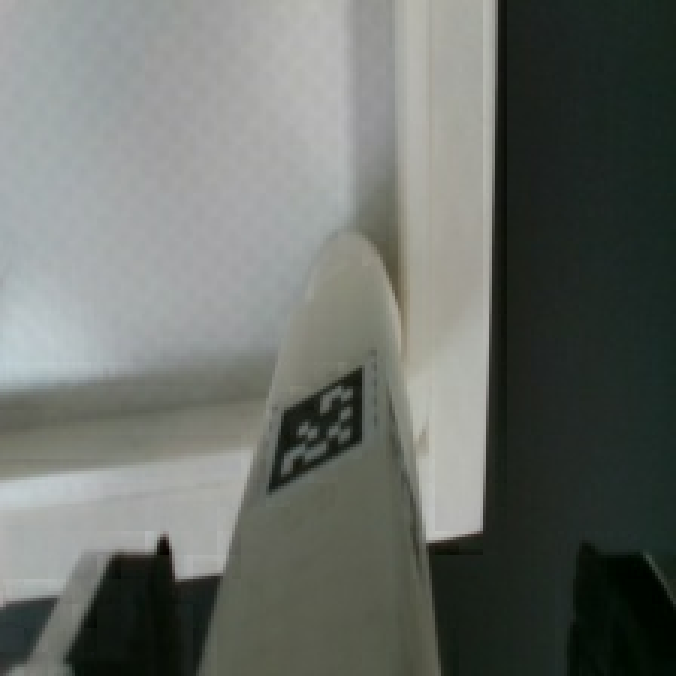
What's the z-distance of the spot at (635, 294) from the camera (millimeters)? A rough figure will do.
198 millimetres
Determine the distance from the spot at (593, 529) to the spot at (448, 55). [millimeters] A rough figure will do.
144 millimetres
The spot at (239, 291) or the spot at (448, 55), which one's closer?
the spot at (448, 55)
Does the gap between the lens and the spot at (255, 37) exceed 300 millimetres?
no
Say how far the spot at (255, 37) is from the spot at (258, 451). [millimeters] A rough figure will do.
97 millimetres
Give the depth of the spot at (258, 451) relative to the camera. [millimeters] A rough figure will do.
111 millimetres
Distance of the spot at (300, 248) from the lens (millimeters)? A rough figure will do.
186 millimetres
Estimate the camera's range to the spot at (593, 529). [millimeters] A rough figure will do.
217 millimetres
